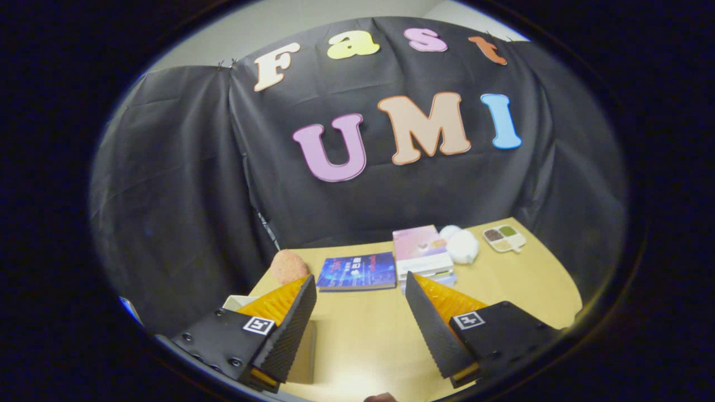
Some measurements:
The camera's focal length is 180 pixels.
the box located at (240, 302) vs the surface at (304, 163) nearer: box located at (240, 302)
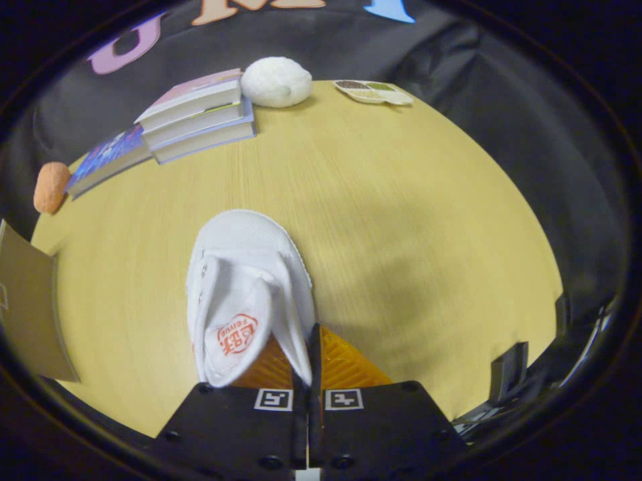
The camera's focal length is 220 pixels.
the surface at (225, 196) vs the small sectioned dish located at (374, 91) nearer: surface at (225, 196)
